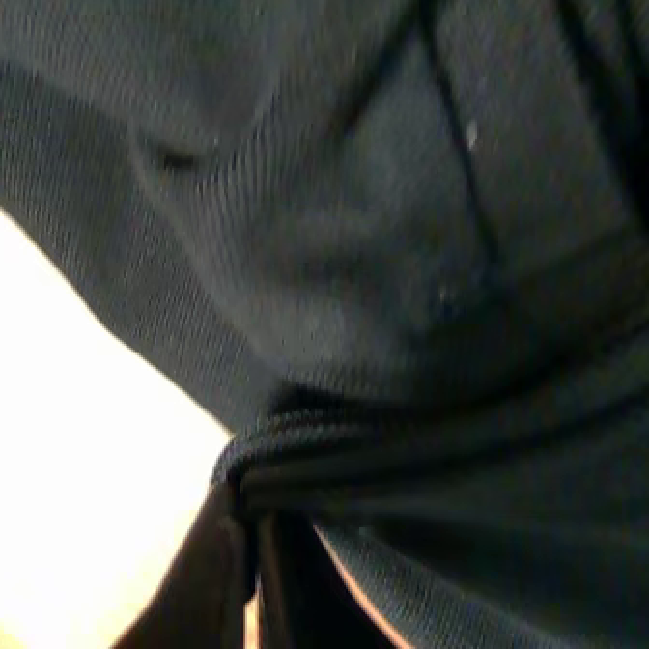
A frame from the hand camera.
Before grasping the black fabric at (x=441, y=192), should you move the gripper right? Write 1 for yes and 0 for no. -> 1
